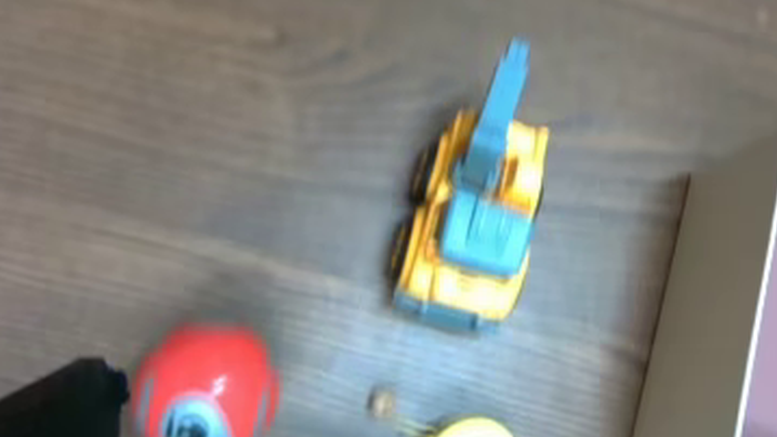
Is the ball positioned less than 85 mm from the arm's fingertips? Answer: Nope.
